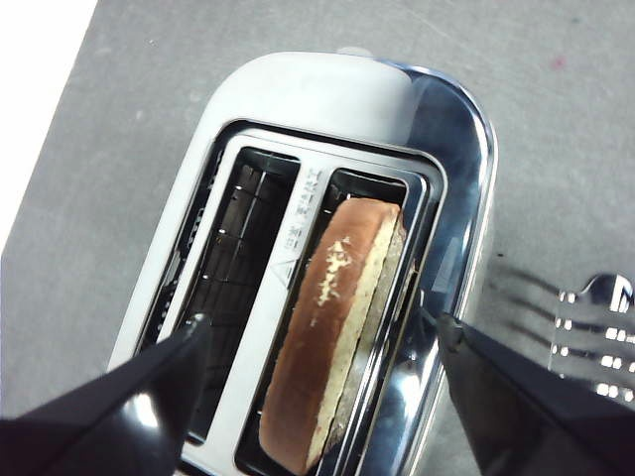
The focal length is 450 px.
Question: What left-right and up-down translation of the end effector aligns it with the dark brown crust at x=332, y=332, leaving depth alone?
Answer: Right 0.3 cm, down 0.7 cm.

Question: Ignoring left-right and up-down, how far ahead of the fingers along the approach axis is the dark brown crust at x=332, y=332?
Answer: ~1.0 cm.

